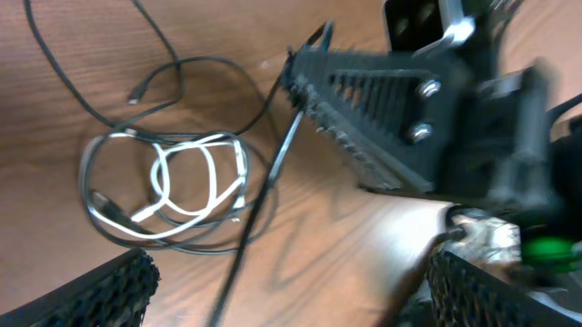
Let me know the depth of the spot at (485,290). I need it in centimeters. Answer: The camera is 7.2 centimeters from the spot at (485,290).
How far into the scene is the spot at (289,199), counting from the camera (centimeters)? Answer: The spot at (289,199) sits about 40.6 centimeters away.
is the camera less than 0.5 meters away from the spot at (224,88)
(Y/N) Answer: Y
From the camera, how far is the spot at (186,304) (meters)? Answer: The depth is 0.291 meters.
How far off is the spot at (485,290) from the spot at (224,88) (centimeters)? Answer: Just about 38.6 centimeters.
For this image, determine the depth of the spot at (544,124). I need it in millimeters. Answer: The camera is 122 millimeters from the spot at (544,124).
